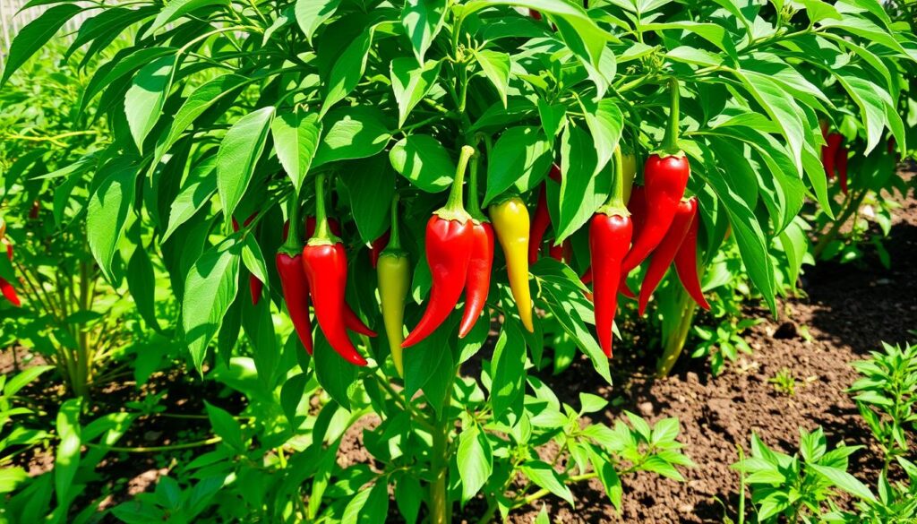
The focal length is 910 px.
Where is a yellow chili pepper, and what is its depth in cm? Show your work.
Location: (394, 291)
Endpoints: (396, 193), (398, 375)
Apparent span = √((398 − 396)² + (375 − 193)²) = 182 px
Real span ≈ 12.9 cm
Distance from the camera = focal length × real span / apparent span = 910 × 12.9 / 182 = 64.5 cm
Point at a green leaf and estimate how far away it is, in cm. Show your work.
Location: (209, 296)
Endpoints: (194, 366), (228, 236)
Apparent span = √((228 − 194)² + (366 − 236)²) = 134 px
Real span ≈ 8.7 cm
Distance from the camera = focal length × real span / apparent span = 910 × 8.7 / 134 = 59.1 cm
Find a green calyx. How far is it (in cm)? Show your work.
Location: (457, 191)
Endpoints: (451, 219), (467, 146)
Apparent span = √((467 − 451)² + (219 − 146)²) = 75 px
Real span ≈ 4.9 cm
Distance from the camera = focal length × real span / apparent span = 910 × 4.9 / 75 = 59.5 cm
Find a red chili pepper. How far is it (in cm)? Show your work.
Location: (609, 255)
Endpoints: (605, 354), (618, 149)
Apparent span = √((618 − 605)² + (354 − 149)²) = 205 px
Real span ≈ 14.3 cm
Distance from the camera = focal length × real span / apparent span = 910 × 14.3 / 205 = 63.5 cm
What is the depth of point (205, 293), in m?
0.591
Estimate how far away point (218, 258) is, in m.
0.602
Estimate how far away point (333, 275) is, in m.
0.633
